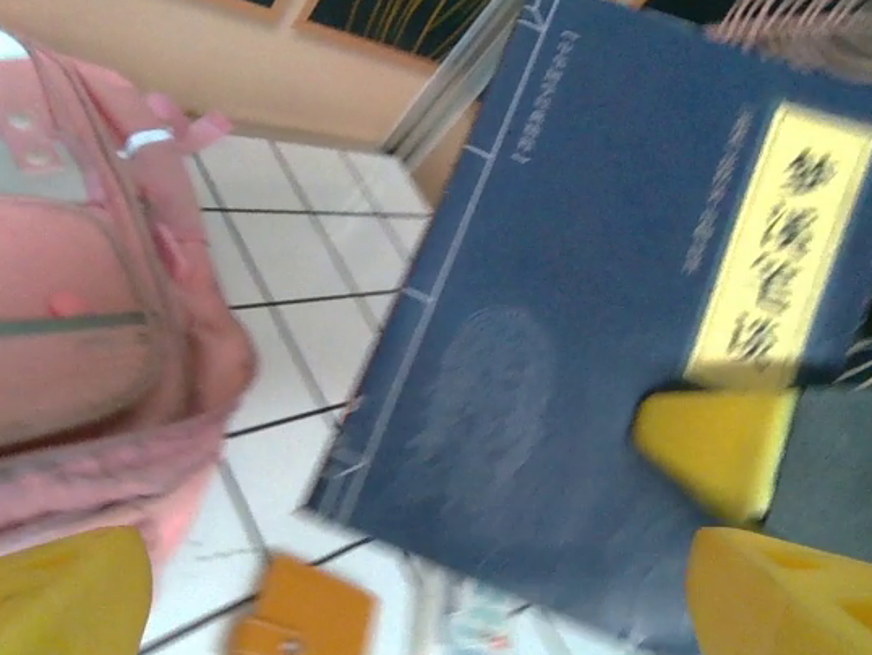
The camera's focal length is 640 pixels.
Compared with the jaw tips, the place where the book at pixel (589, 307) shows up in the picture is higher.
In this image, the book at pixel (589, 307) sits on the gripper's right.
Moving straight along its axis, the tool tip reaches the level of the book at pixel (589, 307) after 0.101 metres.
